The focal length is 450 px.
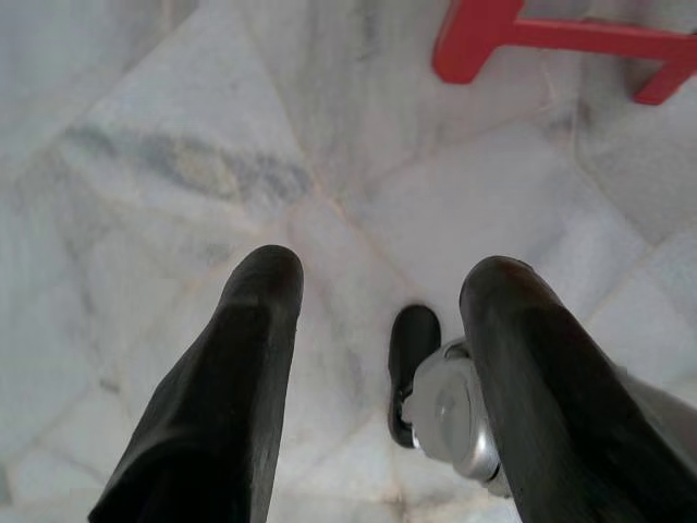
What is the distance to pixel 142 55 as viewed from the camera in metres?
0.649

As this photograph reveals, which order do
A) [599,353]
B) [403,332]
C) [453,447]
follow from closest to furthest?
[599,353]
[453,447]
[403,332]

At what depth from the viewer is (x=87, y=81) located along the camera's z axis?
65.3 centimetres

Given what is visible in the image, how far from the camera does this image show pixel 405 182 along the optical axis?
62.7cm

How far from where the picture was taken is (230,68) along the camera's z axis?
64.2 cm

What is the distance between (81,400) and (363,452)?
1.363 feet

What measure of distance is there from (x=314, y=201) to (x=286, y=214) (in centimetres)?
4.3

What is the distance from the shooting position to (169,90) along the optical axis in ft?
2.119

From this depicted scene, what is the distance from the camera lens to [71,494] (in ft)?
2.101

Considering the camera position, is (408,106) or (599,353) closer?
(599,353)

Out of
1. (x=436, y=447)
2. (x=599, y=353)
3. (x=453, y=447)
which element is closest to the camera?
(x=599, y=353)

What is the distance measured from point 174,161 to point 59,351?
1.065ft

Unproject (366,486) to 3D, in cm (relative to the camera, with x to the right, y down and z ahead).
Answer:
(2.0, 31.6, 62.2)

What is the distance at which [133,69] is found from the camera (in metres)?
0.650

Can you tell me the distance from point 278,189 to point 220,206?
8.7 centimetres

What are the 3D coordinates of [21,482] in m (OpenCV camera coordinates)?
(-0.480, 0.320, 0.644)

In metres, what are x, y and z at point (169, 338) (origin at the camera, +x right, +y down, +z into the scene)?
(-0.263, 0.110, 0.637)

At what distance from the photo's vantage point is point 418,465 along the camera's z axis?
62.0cm

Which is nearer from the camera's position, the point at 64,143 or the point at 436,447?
the point at 436,447

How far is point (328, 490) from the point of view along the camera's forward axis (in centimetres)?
62.4

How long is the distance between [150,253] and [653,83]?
72.2 cm

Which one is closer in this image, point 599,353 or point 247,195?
point 599,353

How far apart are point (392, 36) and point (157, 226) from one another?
1.425 feet
